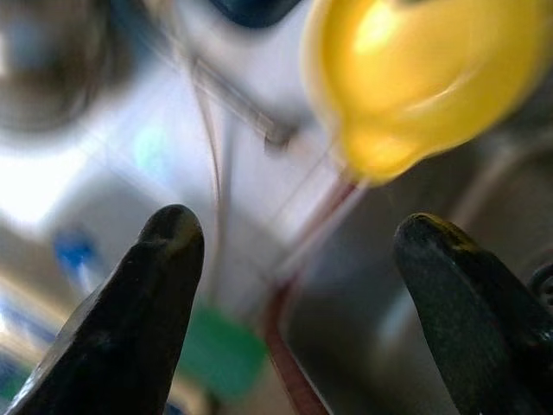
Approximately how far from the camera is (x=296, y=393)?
0.812ft

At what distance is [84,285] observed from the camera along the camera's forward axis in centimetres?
28.4

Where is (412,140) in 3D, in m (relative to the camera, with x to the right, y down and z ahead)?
(0.081, -0.041, 0.210)

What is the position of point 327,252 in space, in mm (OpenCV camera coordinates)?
(58, 55, 425)

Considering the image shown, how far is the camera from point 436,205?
1.488 ft

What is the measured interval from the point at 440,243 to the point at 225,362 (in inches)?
10.60

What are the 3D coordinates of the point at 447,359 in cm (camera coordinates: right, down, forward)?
(3.8, 3.4, 7.8)

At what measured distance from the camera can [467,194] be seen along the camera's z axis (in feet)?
1.500

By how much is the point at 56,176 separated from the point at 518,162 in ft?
1.982

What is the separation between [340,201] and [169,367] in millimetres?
393

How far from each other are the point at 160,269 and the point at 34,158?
0.503 meters

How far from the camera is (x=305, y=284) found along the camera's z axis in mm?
415

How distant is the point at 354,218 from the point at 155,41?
373mm

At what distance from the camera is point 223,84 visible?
500 mm

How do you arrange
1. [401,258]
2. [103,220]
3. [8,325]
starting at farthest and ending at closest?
1. [103,220]
2. [8,325]
3. [401,258]

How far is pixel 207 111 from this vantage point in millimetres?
496

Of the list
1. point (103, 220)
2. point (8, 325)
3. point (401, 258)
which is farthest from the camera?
point (103, 220)

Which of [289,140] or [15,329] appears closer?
[15,329]

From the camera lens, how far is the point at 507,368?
0.193 ft

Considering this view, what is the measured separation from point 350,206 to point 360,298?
4.51 inches

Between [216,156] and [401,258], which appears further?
[216,156]

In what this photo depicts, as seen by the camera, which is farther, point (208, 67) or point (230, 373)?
point (208, 67)

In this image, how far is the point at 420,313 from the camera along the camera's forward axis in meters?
0.091
